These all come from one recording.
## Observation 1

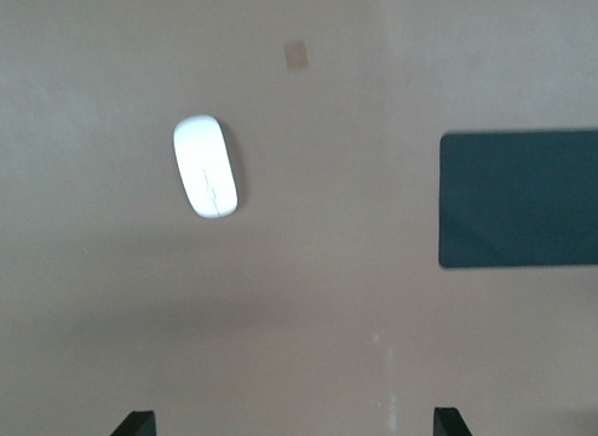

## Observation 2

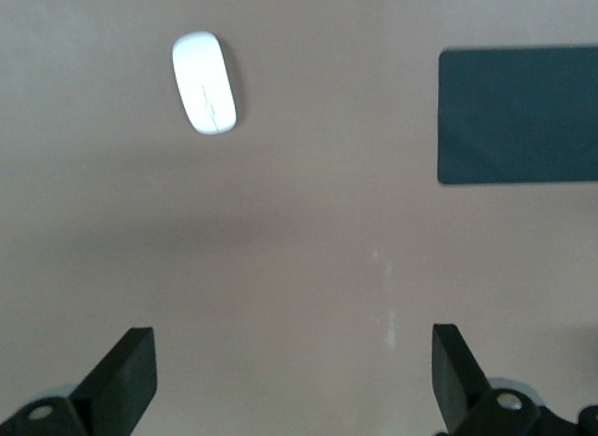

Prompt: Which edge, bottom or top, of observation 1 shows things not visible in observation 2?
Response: top

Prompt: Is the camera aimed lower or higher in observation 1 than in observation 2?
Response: higher

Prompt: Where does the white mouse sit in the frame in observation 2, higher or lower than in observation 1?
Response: higher

